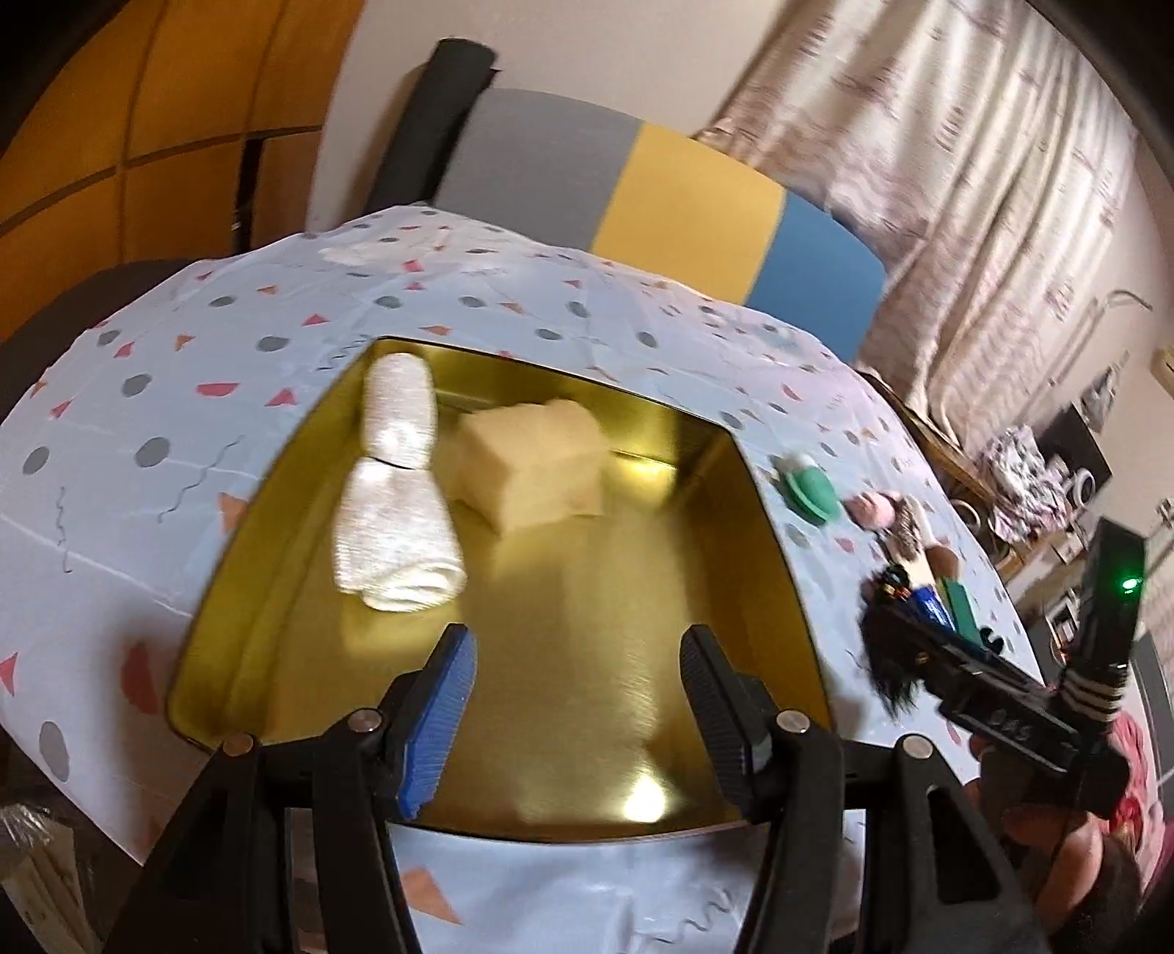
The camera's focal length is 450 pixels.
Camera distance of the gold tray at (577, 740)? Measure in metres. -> 0.189
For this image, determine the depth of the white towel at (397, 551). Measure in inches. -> 7.3
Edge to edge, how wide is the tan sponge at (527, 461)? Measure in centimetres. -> 8.6
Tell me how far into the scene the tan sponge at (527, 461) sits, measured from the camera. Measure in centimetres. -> 22.2
